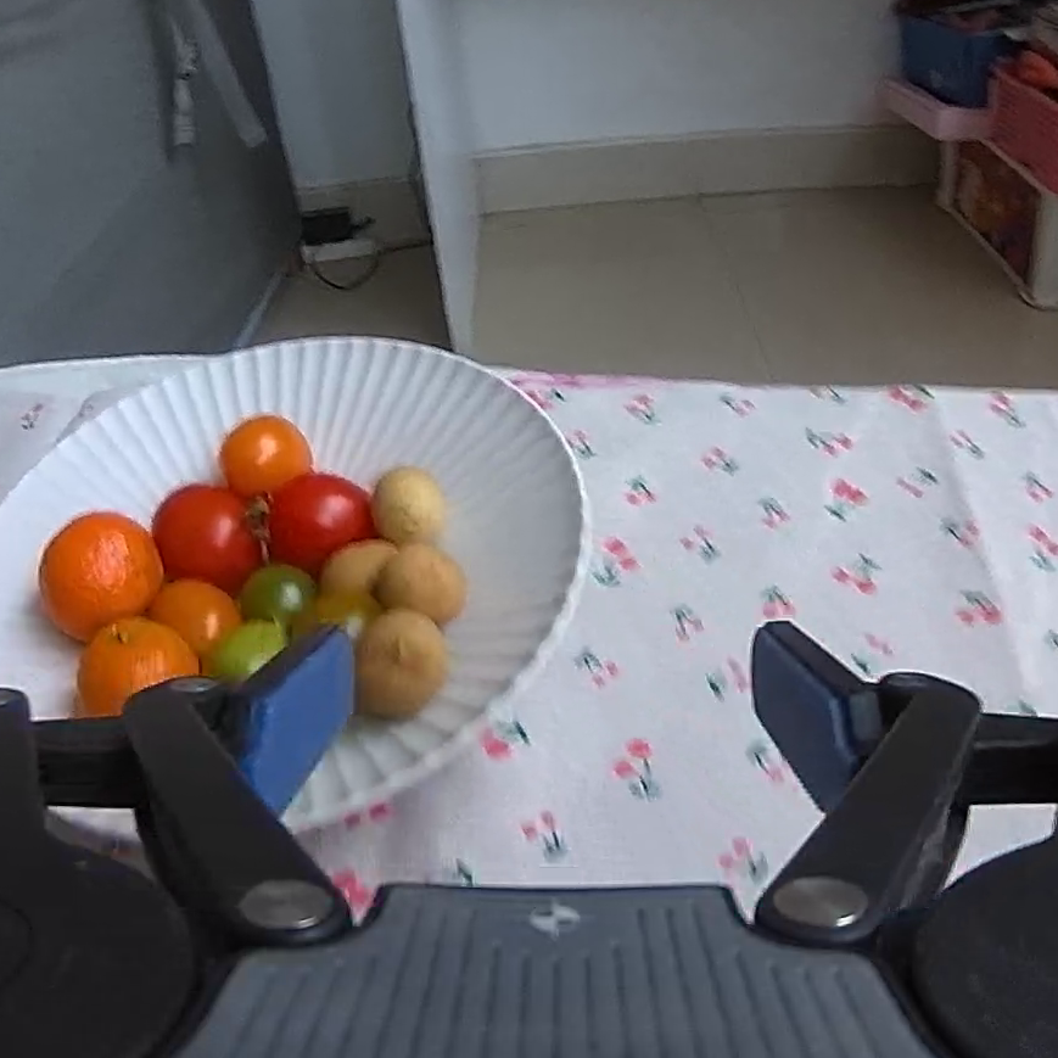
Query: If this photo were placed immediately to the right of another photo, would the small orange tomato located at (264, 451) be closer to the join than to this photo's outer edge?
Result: Yes
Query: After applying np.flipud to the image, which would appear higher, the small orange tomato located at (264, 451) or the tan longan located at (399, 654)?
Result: The tan longan
